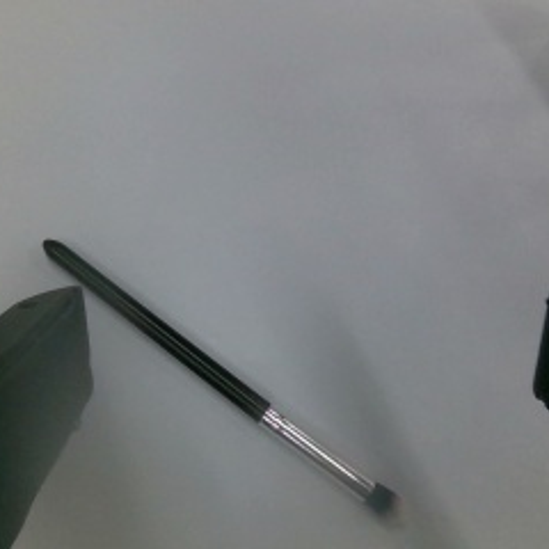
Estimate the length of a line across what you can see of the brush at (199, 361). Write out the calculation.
Physical span ≈ 15.1 cm
Edge pixels: (43, 242), (391, 507)
Span in the image = √((391 - 43)² + (507 - 242)²) = 437 px
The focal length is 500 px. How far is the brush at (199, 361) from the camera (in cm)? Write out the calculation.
Distance = focal length · physical span / span in the image = 500 · 15.1 / 437 = 17.3 cm
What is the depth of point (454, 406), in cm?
16.6
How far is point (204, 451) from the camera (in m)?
0.16
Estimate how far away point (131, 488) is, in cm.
16.0
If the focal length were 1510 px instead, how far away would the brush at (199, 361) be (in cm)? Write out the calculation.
Distance = focal length · physical span / span in the image = 1510 · 15.1 / 437 = 52.2 cm
